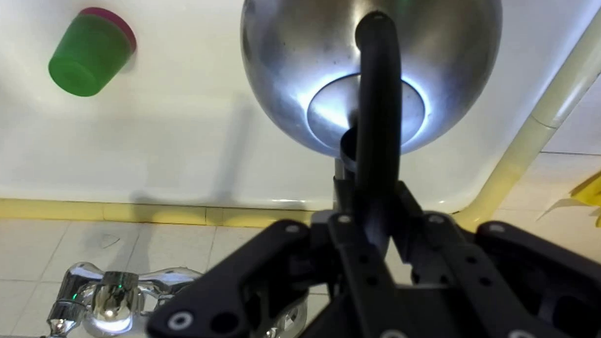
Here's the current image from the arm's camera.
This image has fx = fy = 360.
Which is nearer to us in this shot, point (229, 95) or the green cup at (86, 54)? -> the green cup at (86, 54)
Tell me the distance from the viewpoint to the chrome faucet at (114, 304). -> 35.1 centimeters
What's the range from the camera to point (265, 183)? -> 50.7 centimeters
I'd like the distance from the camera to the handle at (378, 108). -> 14.5 centimeters
